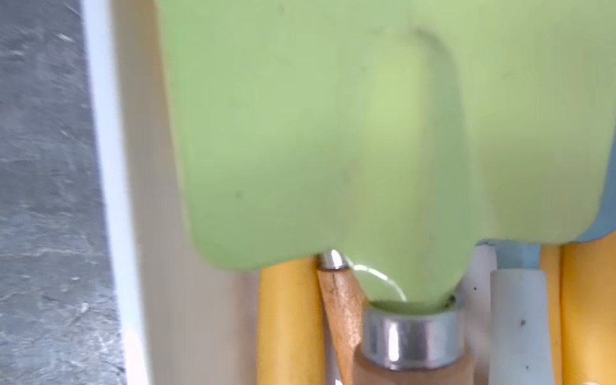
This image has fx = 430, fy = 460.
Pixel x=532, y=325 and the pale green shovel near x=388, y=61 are 9.3 cm apart.
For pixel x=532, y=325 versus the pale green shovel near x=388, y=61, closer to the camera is the pale green shovel near x=388, y=61.
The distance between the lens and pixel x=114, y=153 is 10.9 cm.
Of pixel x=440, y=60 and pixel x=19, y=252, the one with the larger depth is pixel x=19, y=252.
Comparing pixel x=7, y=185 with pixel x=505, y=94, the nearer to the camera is pixel x=505, y=94.
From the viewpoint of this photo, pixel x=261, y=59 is 7.0 cm away.
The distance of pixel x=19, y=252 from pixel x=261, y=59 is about 16.4 cm.
